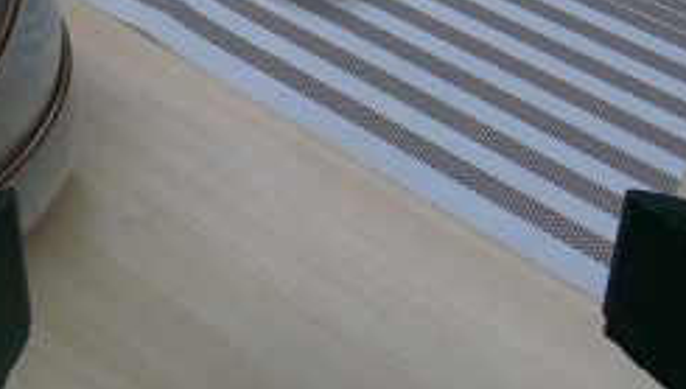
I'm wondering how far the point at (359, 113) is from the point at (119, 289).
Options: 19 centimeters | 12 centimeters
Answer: 12 centimeters
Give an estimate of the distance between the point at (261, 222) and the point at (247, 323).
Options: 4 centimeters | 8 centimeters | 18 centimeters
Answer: 4 centimeters
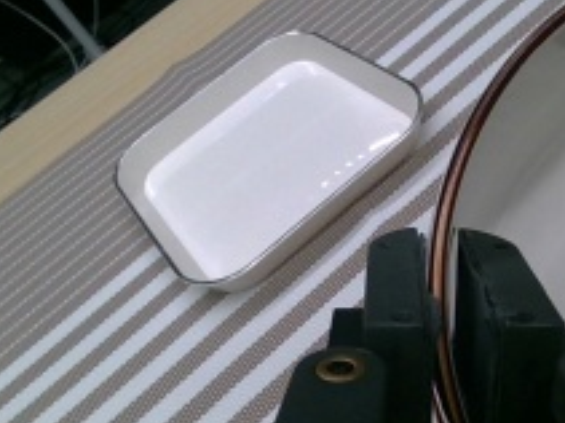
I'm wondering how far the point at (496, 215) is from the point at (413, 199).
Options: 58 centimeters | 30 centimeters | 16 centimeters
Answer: 16 centimeters
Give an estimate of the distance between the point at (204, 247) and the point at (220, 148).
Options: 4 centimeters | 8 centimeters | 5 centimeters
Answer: 8 centimeters
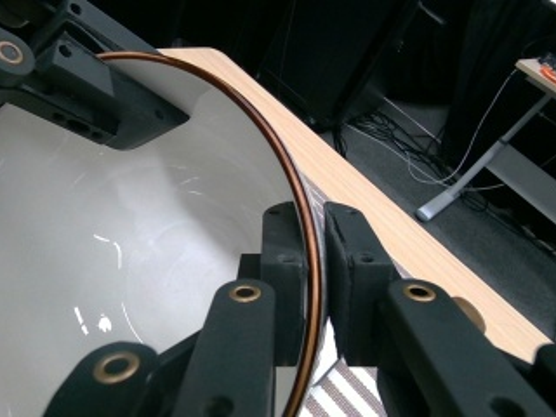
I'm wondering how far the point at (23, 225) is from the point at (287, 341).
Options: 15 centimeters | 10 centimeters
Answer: 10 centimeters
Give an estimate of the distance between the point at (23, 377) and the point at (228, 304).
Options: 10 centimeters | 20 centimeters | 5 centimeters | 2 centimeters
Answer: 10 centimeters
